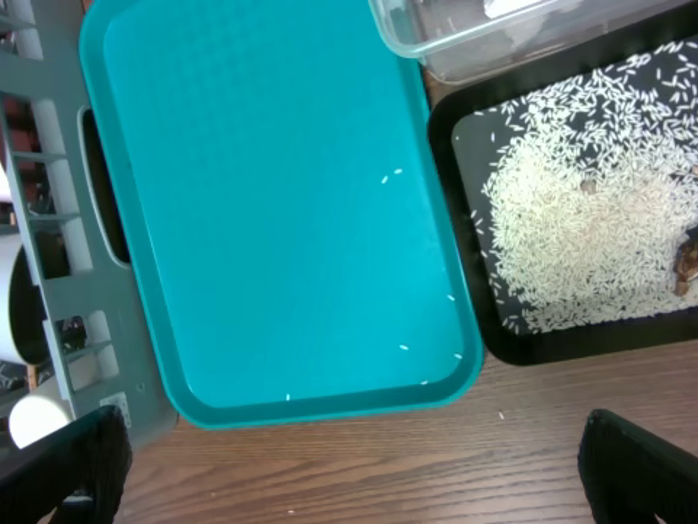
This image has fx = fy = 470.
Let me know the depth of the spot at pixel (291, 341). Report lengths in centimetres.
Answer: 41.0 centimetres.
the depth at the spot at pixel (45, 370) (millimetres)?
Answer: 480 millimetres.
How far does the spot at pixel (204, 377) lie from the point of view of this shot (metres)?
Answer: 0.449 metres.
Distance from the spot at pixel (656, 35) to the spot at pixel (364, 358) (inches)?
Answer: 11.7 inches.
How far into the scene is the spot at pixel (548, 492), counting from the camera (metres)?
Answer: 0.350 metres.
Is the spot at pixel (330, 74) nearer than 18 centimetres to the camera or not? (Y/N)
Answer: N.
